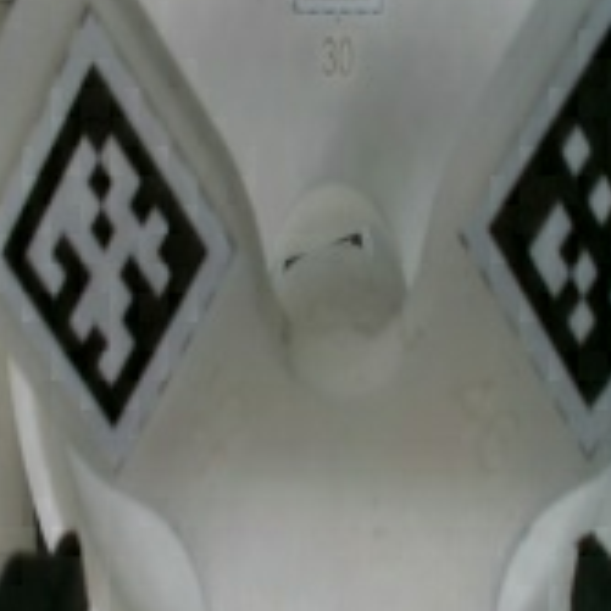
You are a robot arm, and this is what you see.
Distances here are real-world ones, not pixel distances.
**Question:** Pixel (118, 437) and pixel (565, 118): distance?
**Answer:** About 6.2 centimeters

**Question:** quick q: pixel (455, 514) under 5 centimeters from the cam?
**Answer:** No

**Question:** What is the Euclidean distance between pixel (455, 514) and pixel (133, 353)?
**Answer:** About 4.5 centimeters

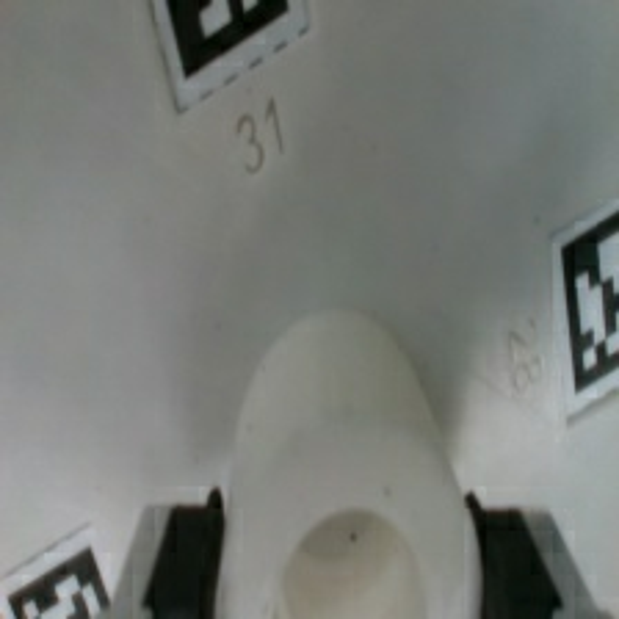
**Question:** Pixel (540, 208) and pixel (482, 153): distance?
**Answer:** About 1.5 centimeters

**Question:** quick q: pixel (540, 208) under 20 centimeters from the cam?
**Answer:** Yes

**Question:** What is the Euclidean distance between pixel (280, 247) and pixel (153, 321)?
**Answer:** About 2.8 centimeters

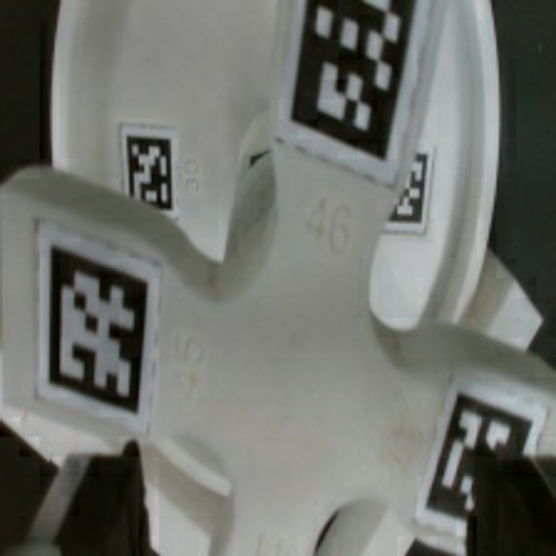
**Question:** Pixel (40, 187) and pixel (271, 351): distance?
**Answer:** About 5.2 centimeters

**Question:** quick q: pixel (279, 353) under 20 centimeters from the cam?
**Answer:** Yes

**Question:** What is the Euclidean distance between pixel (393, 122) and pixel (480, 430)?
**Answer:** About 4.9 centimeters

